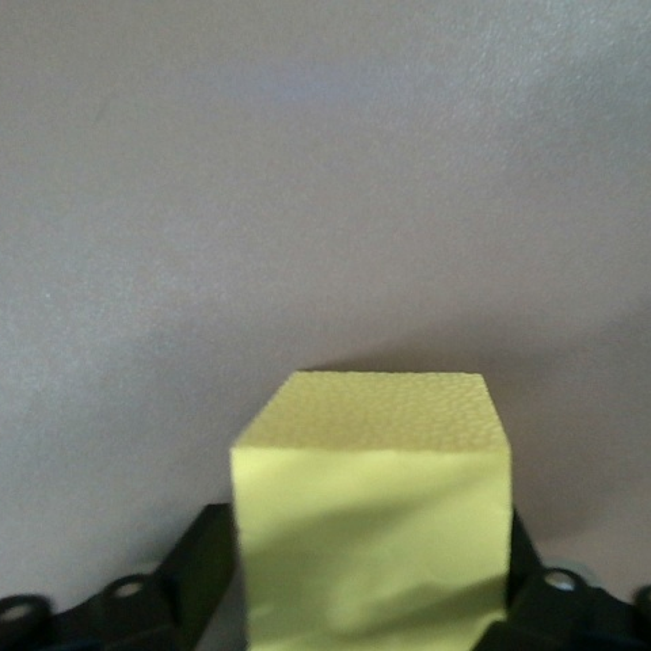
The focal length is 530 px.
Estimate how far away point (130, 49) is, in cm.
15.0
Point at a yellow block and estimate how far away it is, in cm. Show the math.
Position in the image: (372, 482)
Endpoints: (236, 511), (510, 511)
Size in pixels = 510 - 236 = 274 px
True size ~ 5.5 cm
Distance from the camera = focal length * true size / size in pixels = 530 * 5.5 / 274 = 10.6 cm
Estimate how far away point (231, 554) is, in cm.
15.1
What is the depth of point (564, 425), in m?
0.16
